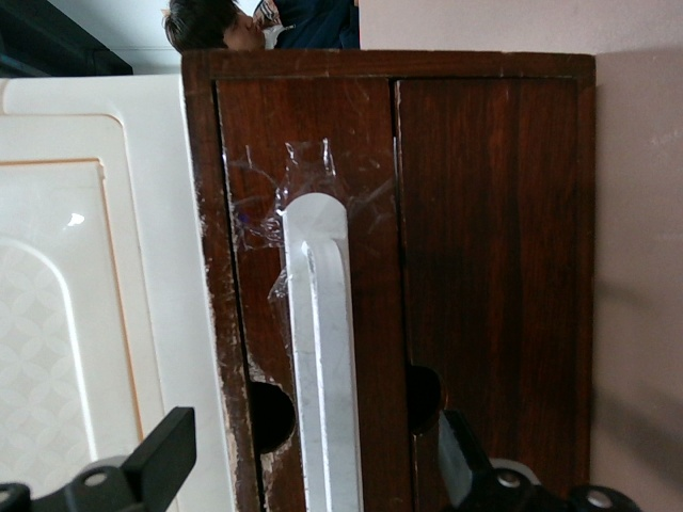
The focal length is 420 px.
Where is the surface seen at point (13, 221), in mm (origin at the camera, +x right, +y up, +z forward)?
(-147, 18, 182)

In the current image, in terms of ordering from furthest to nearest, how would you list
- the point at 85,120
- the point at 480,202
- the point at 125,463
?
the point at 480,202 → the point at 85,120 → the point at 125,463

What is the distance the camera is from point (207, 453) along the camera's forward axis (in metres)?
0.212

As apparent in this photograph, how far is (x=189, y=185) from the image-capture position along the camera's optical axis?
0.633 feet

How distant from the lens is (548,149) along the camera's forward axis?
21.5 centimetres

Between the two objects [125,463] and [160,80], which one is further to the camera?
[160,80]

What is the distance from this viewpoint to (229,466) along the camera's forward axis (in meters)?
0.211

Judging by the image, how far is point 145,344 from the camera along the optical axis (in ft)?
0.654

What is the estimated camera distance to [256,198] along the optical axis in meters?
0.191

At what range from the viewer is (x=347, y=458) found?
0.183 m

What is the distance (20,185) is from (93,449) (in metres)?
0.129

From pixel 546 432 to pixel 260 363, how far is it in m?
0.173

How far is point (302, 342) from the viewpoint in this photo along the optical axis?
20.1 centimetres

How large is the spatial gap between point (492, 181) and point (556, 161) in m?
0.038

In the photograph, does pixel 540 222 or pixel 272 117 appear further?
pixel 540 222

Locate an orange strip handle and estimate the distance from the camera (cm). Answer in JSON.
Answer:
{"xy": [121, 299], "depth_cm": 19.5}

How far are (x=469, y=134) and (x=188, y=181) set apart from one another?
0.451 ft

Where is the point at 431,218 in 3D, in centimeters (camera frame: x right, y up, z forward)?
(4.3, 2.2, 20.7)
